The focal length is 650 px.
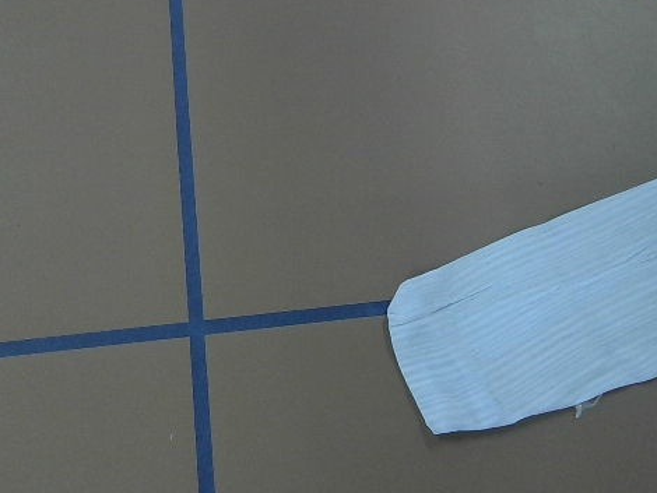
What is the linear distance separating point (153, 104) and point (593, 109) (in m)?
0.34

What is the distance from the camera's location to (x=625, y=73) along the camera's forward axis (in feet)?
1.70

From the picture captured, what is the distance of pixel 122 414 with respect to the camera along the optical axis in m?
0.42

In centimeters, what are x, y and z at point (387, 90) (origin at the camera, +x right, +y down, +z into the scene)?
(4.6, -12.1, 50.0)

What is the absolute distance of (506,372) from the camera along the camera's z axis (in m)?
0.44

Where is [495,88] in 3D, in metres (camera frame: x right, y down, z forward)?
(0.130, -0.123, 0.507)

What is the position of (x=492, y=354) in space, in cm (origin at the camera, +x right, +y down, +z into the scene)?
(11.2, 7.3, 44.5)

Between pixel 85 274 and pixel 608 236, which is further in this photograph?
pixel 608 236

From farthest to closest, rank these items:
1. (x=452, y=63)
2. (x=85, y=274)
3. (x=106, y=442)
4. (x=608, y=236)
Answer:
(x=452, y=63) → (x=608, y=236) → (x=85, y=274) → (x=106, y=442)

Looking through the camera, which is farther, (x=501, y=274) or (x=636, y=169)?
(x=636, y=169)

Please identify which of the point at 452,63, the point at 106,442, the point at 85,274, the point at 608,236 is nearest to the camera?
the point at 106,442

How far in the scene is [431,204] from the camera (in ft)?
1.56

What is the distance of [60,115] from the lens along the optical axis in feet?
1.57

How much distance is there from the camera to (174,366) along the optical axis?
43.1 centimetres

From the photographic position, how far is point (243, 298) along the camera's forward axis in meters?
0.45

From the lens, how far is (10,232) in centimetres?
45.0

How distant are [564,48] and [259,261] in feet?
0.98

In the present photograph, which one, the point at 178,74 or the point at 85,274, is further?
the point at 178,74

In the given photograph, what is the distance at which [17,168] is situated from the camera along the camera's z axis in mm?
464

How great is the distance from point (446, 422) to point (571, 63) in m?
0.30

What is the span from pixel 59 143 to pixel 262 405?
0.786 ft

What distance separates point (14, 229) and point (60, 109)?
96 millimetres

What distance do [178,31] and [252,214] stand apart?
0.16 m
